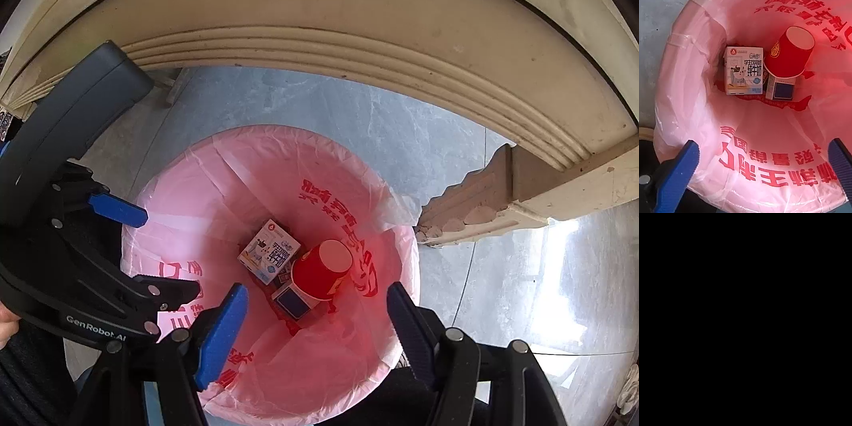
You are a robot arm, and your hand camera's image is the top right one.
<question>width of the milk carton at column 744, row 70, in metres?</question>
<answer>I'd estimate 0.068 m.</answer>
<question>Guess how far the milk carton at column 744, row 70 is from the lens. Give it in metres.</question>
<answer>I'd say 0.314 m.</answer>
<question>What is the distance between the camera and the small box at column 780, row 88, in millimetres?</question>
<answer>The small box at column 780, row 88 sits about 357 mm away.</answer>
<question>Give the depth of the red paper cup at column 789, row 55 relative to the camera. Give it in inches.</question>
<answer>Its depth is about 12.0 in.</answer>
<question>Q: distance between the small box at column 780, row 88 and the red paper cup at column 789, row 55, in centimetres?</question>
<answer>Close to 7.6 cm.</answer>
